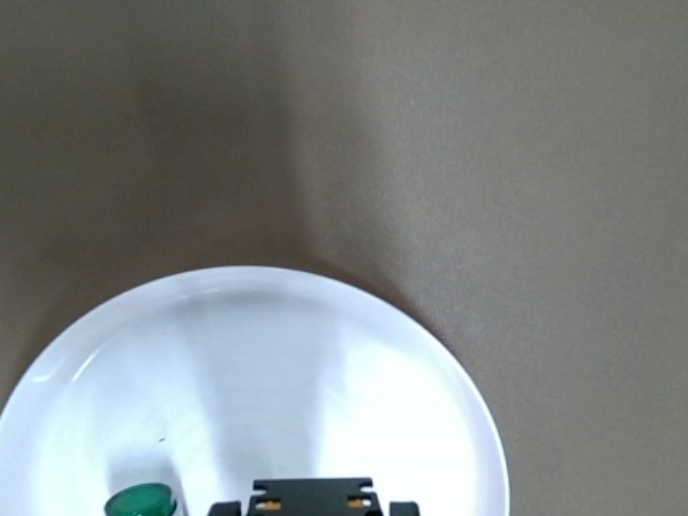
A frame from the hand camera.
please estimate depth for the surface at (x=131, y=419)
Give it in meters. 0.220 m
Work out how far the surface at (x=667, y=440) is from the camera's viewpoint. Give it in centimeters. 23.6 cm
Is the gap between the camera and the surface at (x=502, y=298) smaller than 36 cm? Yes
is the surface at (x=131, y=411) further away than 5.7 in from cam Yes
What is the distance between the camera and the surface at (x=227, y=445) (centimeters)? 22.4 cm
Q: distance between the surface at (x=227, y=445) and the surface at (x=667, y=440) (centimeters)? 17.0 cm
